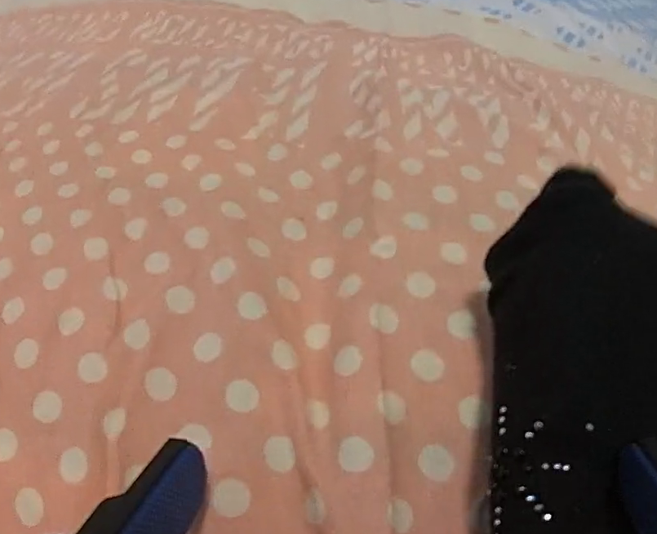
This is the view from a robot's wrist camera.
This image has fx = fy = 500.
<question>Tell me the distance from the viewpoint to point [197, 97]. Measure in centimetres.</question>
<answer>25.1 cm</answer>
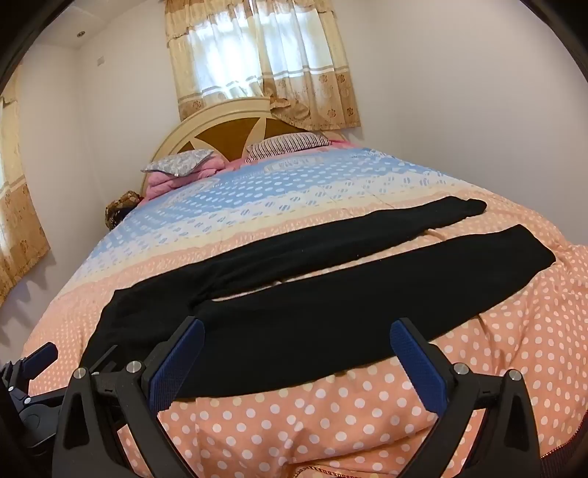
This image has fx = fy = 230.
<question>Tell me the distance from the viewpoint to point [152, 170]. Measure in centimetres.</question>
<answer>135.6 cm</answer>
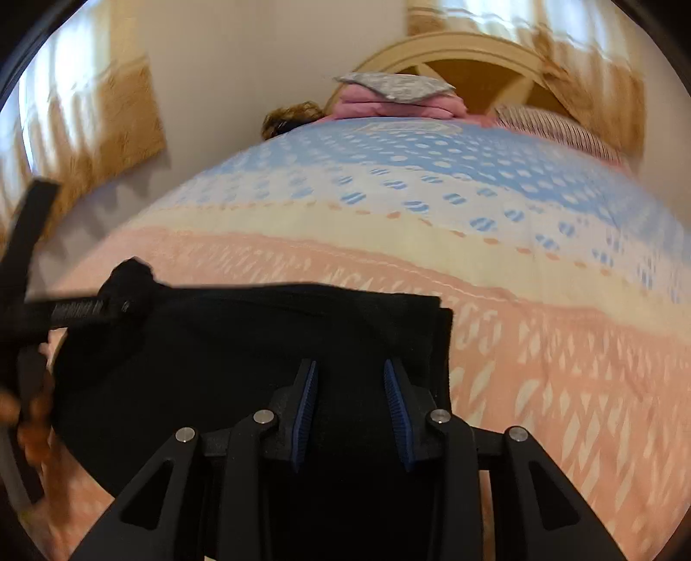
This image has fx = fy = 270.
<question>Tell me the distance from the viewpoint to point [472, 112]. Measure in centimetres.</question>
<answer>113.1 cm</answer>
